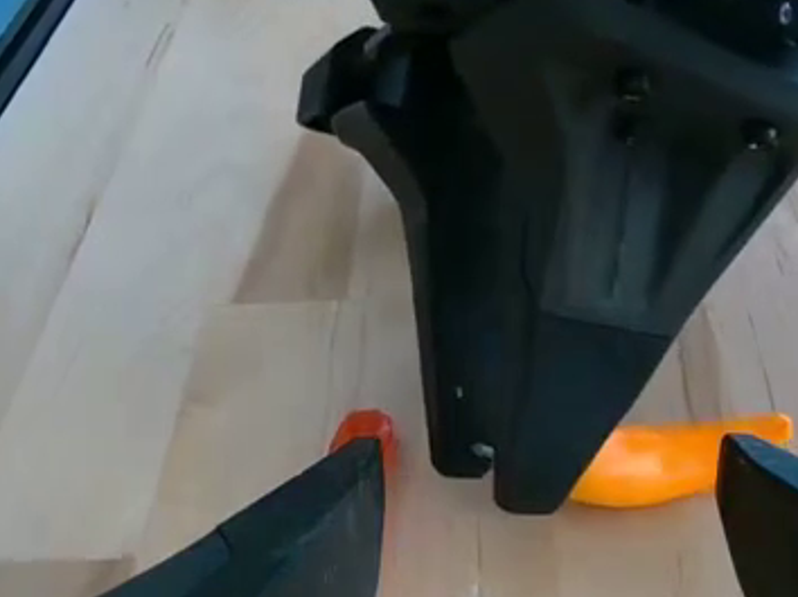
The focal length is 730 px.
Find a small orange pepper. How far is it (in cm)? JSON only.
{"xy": [654, 462], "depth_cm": 15.1}
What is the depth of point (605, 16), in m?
0.09
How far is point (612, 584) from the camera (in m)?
0.14
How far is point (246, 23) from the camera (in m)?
0.29
